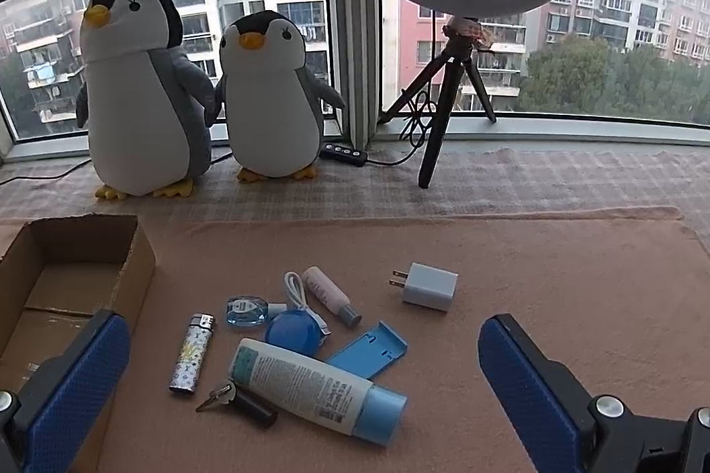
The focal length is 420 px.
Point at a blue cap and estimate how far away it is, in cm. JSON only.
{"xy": [380, 416], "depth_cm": 26.2}
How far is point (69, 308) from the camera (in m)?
0.386
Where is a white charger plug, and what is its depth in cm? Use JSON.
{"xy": [428, 286], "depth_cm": 36.1}
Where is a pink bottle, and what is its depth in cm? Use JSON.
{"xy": [331, 294], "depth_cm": 37.1}
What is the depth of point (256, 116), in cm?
49.7
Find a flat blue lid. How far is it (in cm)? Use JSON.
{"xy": [368, 350], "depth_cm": 33.6}
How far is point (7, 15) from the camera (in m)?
0.537
